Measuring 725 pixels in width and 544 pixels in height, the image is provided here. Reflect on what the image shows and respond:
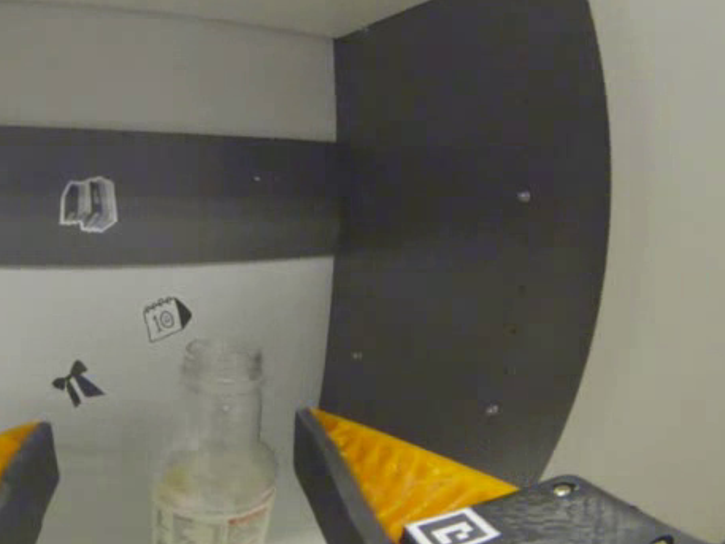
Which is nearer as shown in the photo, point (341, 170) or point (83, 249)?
point (83, 249)

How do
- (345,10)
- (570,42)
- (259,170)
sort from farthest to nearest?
(259,170) > (345,10) > (570,42)

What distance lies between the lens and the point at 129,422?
0.398 metres

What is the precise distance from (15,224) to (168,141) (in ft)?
0.479

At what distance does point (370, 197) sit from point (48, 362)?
0.315m

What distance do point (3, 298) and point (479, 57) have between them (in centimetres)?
40.8

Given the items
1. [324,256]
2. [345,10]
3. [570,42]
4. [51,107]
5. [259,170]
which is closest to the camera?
[570,42]

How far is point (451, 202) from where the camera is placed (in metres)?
0.373

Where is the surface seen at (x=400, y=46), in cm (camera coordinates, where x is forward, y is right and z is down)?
(38.8, 4.3, -20.6)

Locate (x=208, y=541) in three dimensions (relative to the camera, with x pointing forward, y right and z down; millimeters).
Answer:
(228, -61, 166)

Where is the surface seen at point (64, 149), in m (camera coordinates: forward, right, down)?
(0.321, -0.222, -0.101)

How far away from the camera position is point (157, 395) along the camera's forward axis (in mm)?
409

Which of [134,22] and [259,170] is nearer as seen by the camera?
[134,22]

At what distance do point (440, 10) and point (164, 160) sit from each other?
0.862 ft

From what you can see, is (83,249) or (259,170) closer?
(83,249)

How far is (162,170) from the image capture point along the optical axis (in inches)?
14.65

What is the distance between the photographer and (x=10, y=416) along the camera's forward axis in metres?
0.334

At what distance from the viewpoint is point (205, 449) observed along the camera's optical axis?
23.0cm

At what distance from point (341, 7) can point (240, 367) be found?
327mm

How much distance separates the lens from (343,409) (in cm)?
49.7

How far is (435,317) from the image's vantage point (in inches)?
15.61

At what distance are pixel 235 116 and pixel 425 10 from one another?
19.3 centimetres

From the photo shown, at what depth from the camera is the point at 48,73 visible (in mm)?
300
